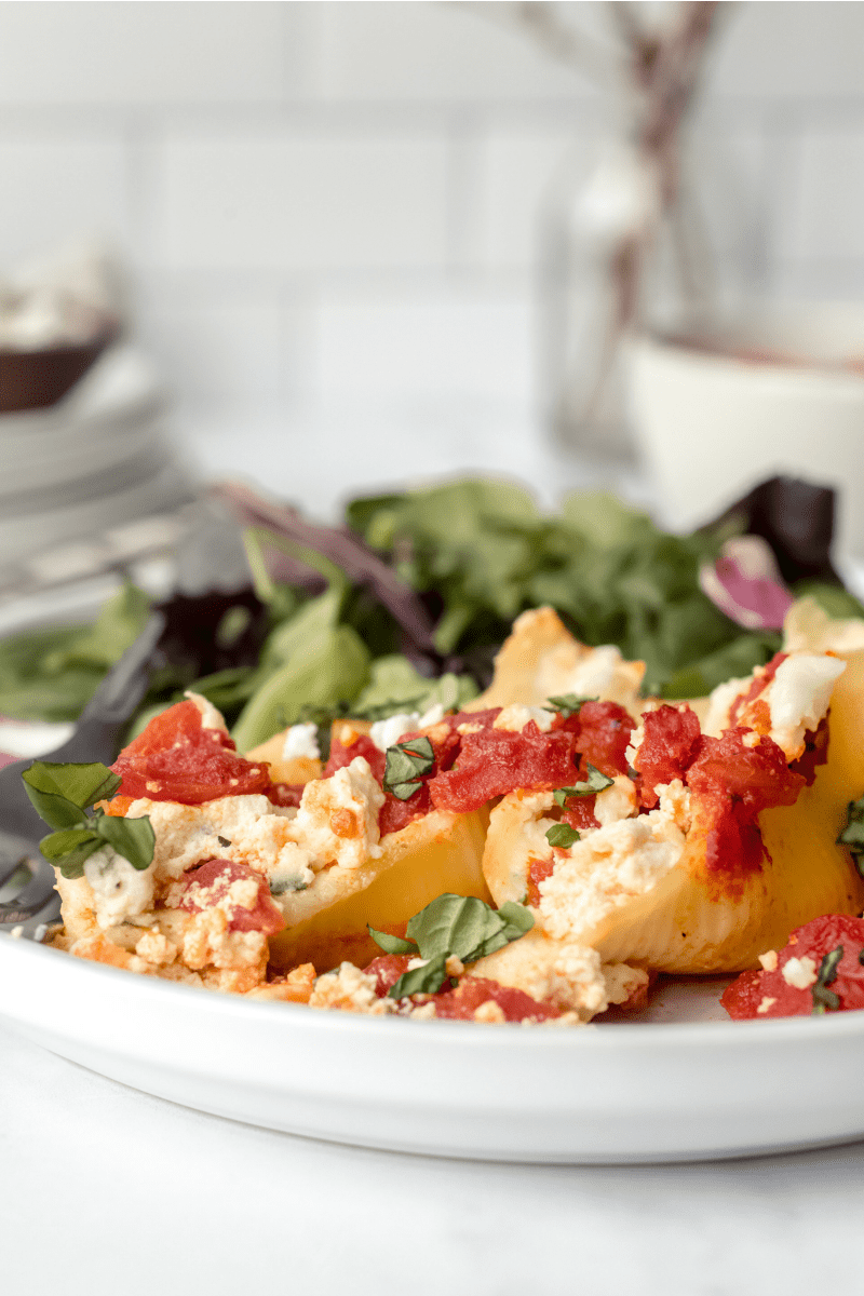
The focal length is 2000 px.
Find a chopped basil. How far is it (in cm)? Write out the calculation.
Location: (454, 935)
Endpoints: (387, 953), (526, 908)
Apparent span = √((526 − 387)² + (953 − 908)²) = 146 px
True span ≈ 2.7 cm
Distance = focal length × true span ÷ apparent span = 2000 × 2.7 ÷ 146 = 37.0 cm
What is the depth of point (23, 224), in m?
1.12
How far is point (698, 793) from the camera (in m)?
0.37
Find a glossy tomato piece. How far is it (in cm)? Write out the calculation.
Location: (187, 763)
Endpoints: (121, 753), (268, 772)
Apparent span = √((268 − 121)² + (772 − 753)²) = 148 px
True span ≈ 2.9 cm
Distance = focal length × true span ÷ apparent span = 2000 × 2.9 ÷ 148 = 39.2 cm
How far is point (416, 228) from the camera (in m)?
1.11
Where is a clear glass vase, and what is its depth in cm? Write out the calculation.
Location: (617, 285)
Endpoints: (578, 451), (645, 156)
Apparent span = √((645 − 578)² + (451 − 156)²) = 303 px
True span ≈ 13.7 cm
Distance = focal length × true span ÷ apparent span = 2000 × 13.7 ÷ 303 = 90.4 cm
